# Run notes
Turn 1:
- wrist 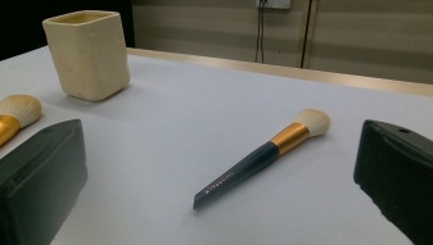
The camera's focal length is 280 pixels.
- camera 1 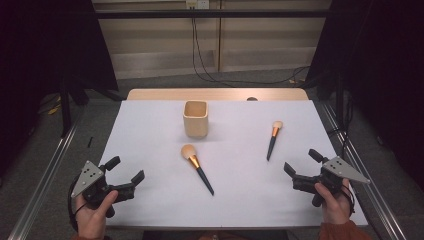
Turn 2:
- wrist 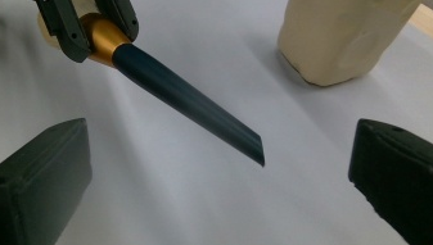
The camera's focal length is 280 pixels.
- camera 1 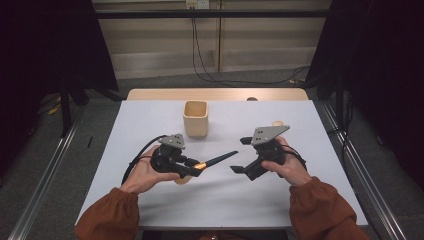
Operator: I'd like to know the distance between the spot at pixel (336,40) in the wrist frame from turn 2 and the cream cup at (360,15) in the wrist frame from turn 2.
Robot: Approx. 2.6 cm
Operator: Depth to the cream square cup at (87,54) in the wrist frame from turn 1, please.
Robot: Approx. 33.5 cm
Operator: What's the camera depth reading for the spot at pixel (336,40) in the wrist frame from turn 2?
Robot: Approx. 23.4 cm
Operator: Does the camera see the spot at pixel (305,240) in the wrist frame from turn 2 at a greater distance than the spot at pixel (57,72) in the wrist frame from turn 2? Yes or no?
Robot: No
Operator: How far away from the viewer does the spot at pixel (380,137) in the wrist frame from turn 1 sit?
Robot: Approx. 8.1 cm
